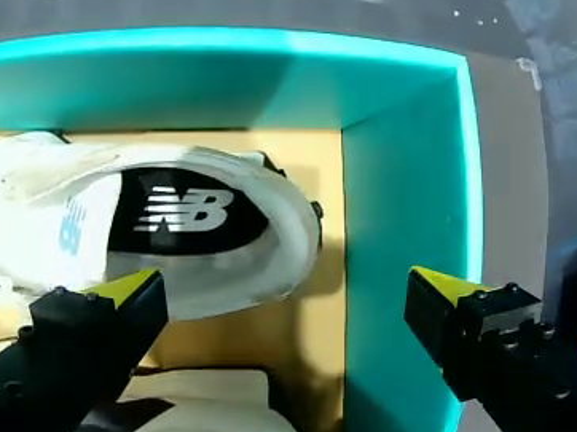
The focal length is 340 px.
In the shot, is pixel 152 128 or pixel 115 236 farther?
pixel 152 128

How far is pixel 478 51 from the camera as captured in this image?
291mm

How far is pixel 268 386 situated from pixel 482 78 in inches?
13.64

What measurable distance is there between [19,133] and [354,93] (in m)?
0.234

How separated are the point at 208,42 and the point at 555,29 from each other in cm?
53.5

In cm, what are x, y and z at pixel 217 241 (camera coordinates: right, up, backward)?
(-4.0, -1.5, -18.8)

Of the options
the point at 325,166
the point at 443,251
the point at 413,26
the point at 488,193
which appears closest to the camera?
the point at 443,251

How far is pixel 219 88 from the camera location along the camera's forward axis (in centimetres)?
13.8

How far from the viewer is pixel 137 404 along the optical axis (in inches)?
7.06

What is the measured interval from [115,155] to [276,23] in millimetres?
188

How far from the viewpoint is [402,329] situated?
0.584 feet

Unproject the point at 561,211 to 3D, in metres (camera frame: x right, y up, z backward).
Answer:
(0.364, -0.014, -0.345)

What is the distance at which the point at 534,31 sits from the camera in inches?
12.49

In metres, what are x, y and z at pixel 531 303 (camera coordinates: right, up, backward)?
(0.059, -0.025, -0.066)

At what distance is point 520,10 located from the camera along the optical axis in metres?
0.310

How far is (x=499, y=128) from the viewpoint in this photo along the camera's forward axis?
299mm

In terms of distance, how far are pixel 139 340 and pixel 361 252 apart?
168mm

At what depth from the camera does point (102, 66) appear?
0.102 m

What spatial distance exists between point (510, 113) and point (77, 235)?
398 mm

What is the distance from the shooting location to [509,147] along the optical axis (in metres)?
0.304

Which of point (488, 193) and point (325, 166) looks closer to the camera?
point (325, 166)

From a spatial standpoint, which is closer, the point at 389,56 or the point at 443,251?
the point at 389,56

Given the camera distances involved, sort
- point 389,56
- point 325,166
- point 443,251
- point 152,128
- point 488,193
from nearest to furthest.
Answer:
1. point 389,56
2. point 443,251
3. point 152,128
4. point 325,166
5. point 488,193
